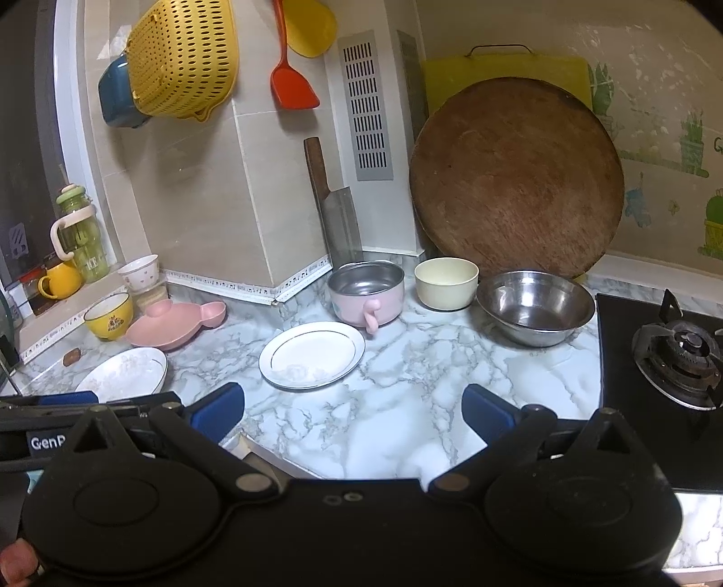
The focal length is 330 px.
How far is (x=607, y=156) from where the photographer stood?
357 mm

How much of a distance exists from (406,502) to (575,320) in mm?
491

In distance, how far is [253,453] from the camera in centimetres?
38.1

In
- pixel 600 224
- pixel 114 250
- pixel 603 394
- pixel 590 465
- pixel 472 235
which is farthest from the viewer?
pixel 114 250

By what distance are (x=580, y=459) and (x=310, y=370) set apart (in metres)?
0.433

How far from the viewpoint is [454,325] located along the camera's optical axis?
20.17 inches

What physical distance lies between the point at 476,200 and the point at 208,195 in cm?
46.2

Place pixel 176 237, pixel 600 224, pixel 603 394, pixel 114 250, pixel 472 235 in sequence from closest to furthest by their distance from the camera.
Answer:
pixel 603 394, pixel 600 224, pixel 472 235, pixel 176 237, pixel 114 250

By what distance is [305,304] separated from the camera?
1.970ft

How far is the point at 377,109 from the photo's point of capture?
531mm

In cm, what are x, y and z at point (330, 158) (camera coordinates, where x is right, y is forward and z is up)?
(-5.0, 59.4, 28.2)

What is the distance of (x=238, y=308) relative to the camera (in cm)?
61.1

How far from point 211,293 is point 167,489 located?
0.652 m

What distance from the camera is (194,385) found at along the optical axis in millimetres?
466

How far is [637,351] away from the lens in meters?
0.349

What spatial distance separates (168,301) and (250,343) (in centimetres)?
29.2

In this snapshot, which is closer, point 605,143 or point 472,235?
point 605,143

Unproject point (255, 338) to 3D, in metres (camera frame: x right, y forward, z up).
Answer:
(-0.176, 0.559, -0.060)

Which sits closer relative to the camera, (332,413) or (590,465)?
(590,465)

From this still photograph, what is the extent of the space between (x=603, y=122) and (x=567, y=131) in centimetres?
15.7

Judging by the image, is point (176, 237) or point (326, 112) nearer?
point (326, 112)

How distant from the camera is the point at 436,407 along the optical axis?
0.381 meters

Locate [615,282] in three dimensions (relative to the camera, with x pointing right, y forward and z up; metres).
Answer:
(0.537, 0.532, 0.045)
